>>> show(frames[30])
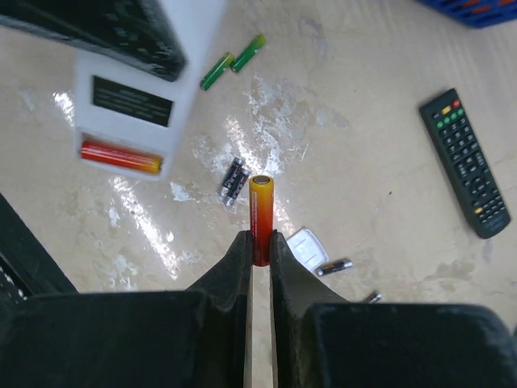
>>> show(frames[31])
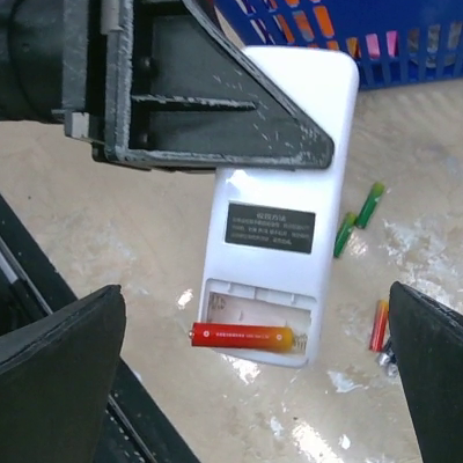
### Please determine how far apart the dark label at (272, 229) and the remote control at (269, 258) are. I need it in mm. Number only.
12

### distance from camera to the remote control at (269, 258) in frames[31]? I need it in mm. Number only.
190

